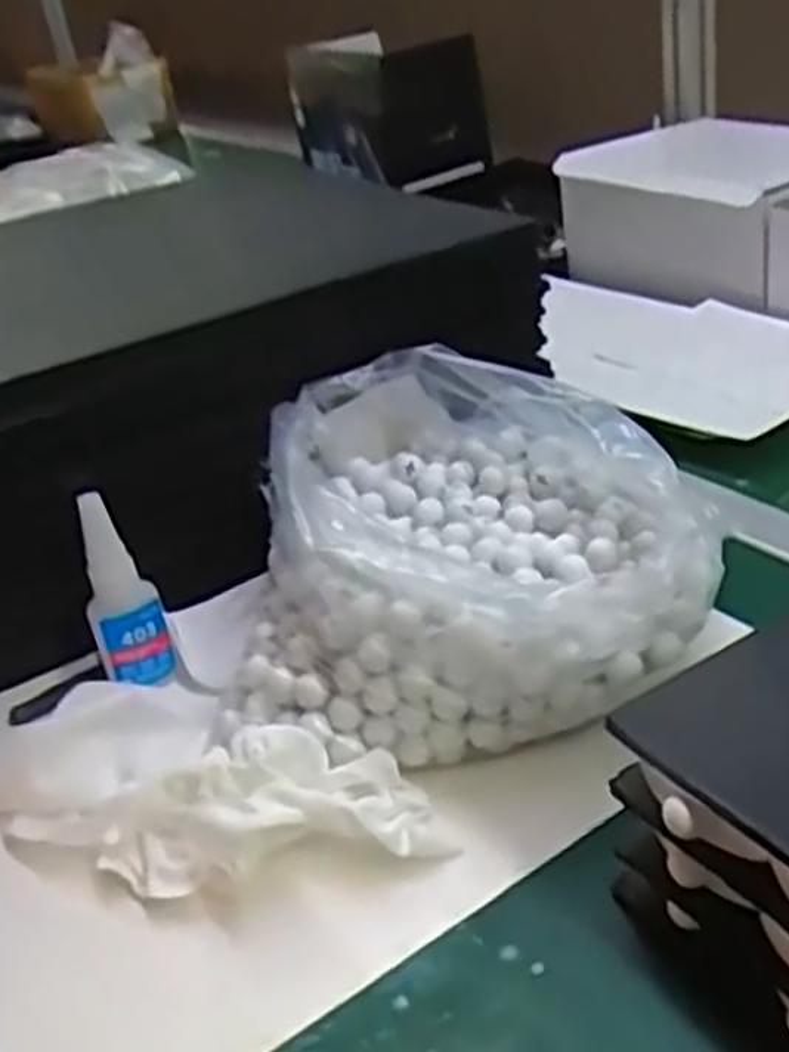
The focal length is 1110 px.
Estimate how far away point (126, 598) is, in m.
0.53
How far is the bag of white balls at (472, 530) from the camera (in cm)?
54.6
